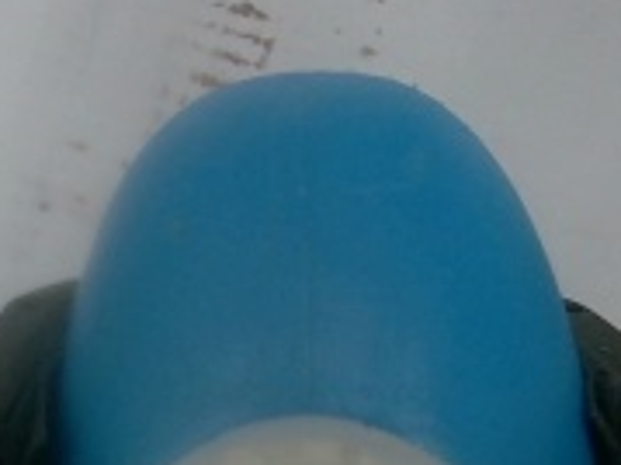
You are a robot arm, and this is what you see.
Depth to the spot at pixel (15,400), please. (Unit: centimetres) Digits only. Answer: 7.4
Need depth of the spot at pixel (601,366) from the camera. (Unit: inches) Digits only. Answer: 3.5
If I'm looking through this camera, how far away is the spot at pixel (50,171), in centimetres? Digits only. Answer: 33.2
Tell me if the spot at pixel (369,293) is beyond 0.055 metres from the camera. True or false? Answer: True.
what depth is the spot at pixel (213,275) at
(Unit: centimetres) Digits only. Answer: 8.1
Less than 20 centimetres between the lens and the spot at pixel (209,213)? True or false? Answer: True.
